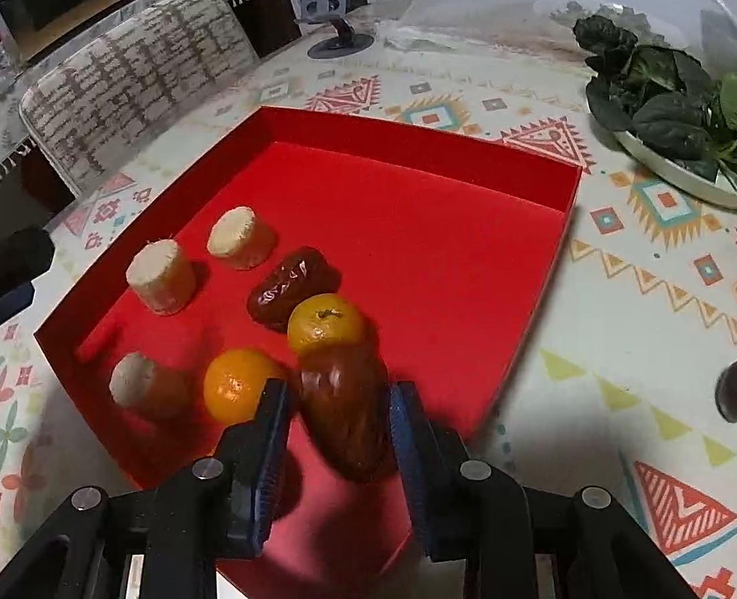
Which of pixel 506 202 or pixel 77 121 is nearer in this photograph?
pixel 506 202

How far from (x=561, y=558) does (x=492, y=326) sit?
0.413ft

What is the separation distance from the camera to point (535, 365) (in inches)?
6.61

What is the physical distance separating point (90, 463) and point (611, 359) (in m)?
0.267

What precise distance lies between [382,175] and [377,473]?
179 mm

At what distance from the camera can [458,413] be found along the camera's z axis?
0.161 metres

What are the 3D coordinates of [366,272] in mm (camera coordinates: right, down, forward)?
(-1, -14, 211)

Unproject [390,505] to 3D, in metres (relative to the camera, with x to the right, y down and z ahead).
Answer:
(0.010, 0.079, 0.143)

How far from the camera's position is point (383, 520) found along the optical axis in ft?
0.460

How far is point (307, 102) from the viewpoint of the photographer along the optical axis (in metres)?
0.345

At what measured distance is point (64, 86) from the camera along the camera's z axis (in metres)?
0.408

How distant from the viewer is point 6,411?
0.199 metres

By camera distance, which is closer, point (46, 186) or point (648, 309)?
point (648, 309)

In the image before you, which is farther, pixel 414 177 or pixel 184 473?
pixel 414 177

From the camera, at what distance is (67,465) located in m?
0.171

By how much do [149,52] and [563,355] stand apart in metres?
0.670

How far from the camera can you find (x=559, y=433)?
14.8 centimetres
